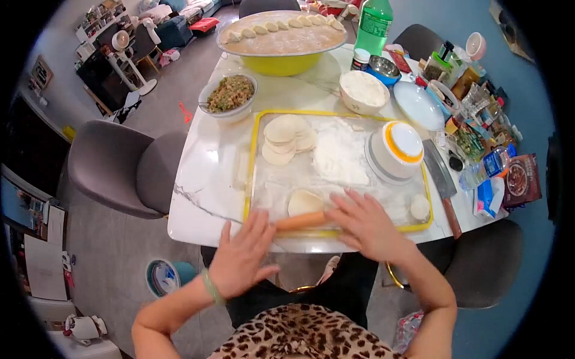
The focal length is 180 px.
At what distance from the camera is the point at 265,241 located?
11.81 inches

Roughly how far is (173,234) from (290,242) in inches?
10.92

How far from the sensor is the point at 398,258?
0.253 m

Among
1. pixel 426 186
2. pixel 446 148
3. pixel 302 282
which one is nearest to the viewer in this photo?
pixel 426 186

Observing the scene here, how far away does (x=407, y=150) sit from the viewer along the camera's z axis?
11.99 inches

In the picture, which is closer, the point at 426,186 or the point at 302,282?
the point at 426,186

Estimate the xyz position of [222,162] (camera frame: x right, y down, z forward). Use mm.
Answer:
(-135, -36, 416)

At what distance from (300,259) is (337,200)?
2.667 ft

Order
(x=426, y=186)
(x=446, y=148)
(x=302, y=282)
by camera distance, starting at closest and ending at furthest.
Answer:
(x=426, y=186) < (x=446, y=148) < (x=302, y=282)

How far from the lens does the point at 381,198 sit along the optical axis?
1.133 ft

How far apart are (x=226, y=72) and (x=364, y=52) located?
0.468 meters

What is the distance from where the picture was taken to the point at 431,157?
0.389m

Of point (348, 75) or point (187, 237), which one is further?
point (348, 75)

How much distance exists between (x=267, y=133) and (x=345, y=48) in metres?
0.478

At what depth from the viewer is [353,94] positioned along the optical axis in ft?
1.262

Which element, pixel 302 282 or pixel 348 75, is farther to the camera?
pixel 302 282

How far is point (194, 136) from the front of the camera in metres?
0.451

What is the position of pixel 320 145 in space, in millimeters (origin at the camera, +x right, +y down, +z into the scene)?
(89, -72, 397)

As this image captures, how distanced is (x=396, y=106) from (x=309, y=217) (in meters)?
0.434

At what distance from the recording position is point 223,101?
36.5 centimetres

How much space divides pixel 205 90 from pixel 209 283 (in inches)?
17.75

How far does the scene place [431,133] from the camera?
1.359 ft

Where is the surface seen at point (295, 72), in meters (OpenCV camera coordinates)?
(0.053, -0.355, 0.541)
